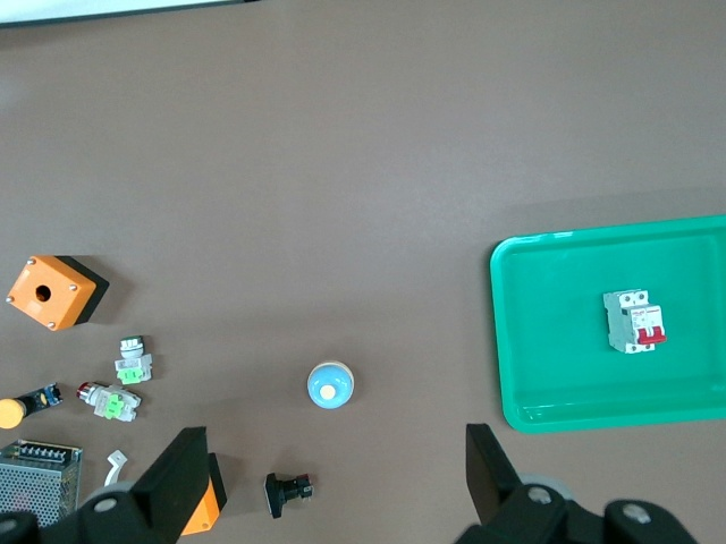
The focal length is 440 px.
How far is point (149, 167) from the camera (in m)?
0.615
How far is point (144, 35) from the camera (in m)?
0.605
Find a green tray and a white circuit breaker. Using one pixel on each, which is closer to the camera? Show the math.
Green tray: at (565, 382), depth ≈ 60.3 cm
White circuit breaker: at (636, 328), depth ≈ 52.9 cm
Compare the depths: 52.9 < 60.3
Closer to the camera: white circuit breaker
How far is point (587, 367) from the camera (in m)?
0.600
